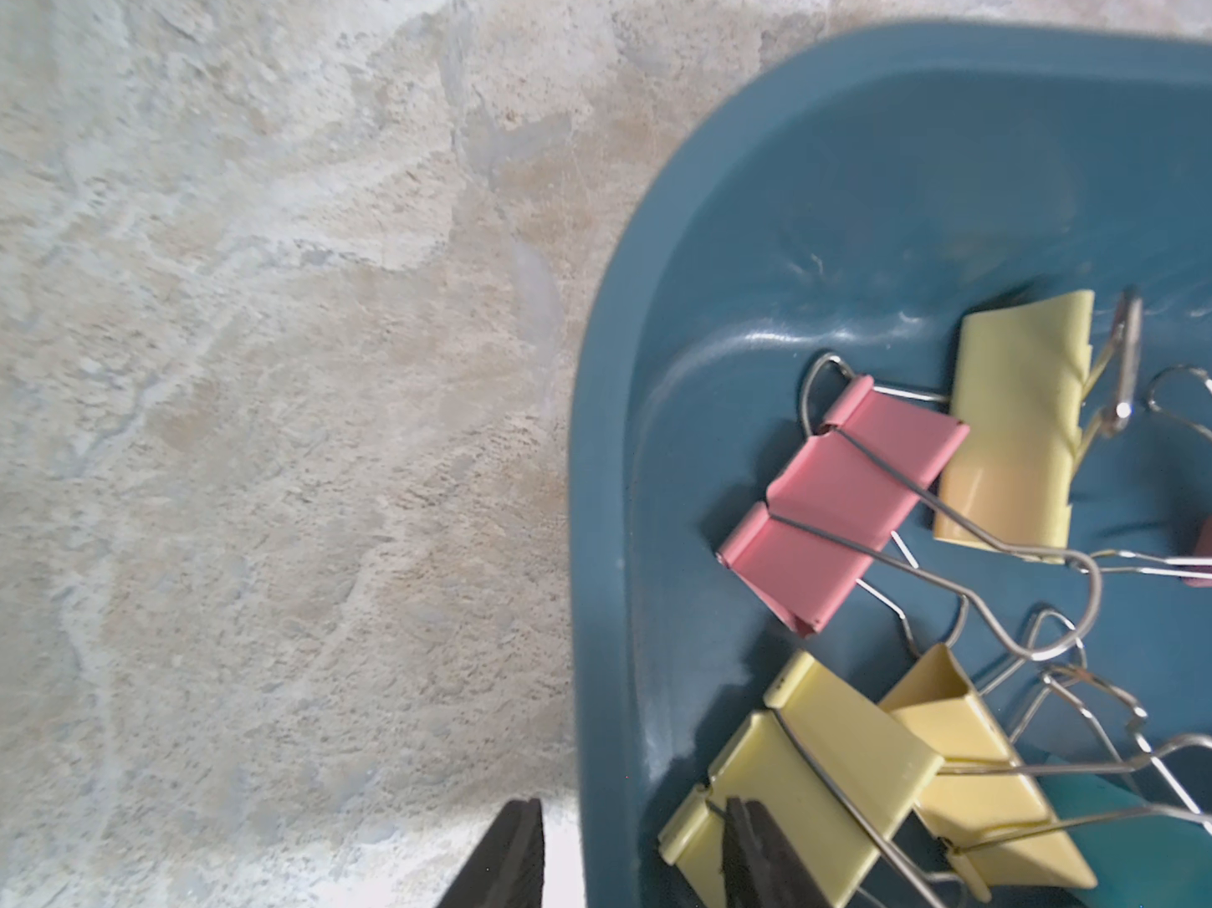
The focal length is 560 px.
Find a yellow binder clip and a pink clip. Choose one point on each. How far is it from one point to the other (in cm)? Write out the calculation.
Yellow binder clip: pixel (1024, 374), depth: about 12.1 cm
Pink clip: pixel (835, 489), depth: about 12.1 cm
Offset across the image: about 4.7 cm
Depth offset = 12.1 - 12.1 = 0.0 cm
Distance = sqrt(offset across the image^2 + depth offset^2) = sqrt(4.7^2 + 0.0^2) = 4.7 cm
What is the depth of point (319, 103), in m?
0.109
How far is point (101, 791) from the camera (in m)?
0.102
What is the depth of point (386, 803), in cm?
11.1
